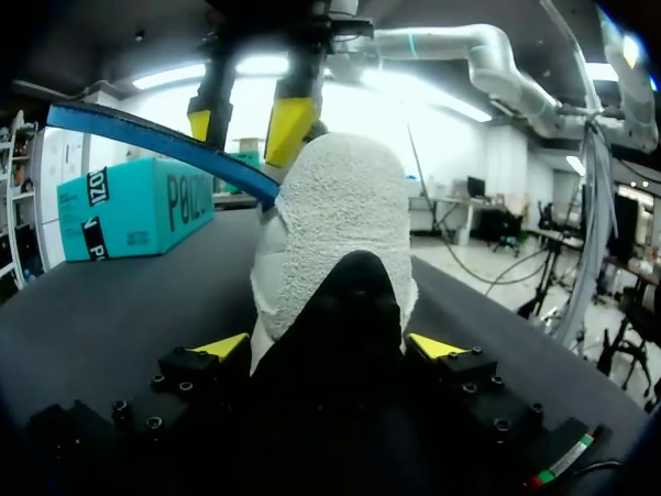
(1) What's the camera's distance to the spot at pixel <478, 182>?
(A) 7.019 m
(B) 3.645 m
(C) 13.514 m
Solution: B
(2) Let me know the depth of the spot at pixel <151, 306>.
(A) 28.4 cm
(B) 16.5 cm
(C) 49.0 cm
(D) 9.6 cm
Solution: B
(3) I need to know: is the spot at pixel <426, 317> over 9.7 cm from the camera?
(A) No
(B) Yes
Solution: B
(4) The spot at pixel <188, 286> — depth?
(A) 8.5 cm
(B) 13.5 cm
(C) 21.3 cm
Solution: C
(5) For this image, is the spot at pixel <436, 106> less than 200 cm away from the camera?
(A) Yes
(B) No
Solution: B
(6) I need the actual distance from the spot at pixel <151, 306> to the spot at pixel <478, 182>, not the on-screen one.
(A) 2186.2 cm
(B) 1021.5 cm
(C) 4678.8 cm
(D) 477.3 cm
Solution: D
